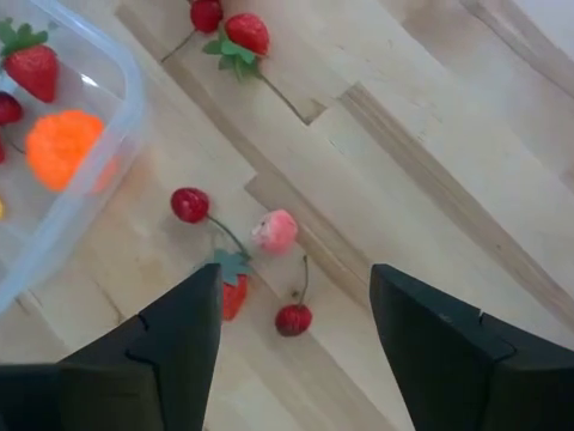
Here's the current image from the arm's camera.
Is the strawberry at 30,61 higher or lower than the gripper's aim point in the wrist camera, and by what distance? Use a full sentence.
In the wrist camera image, the vertical offset of the strawberry at 30,61 from the gripper's pointing line is 6.1 cm up.

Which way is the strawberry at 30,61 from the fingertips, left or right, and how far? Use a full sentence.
Relative to the jaws, the side-to-side position of the strawberry at 30,61 is 16.3 cm left.

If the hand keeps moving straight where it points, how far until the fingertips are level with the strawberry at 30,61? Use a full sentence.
Depth-wise, along the approach, the strawberry at 30,61 lies in front of the fingers by 16.8 cm.

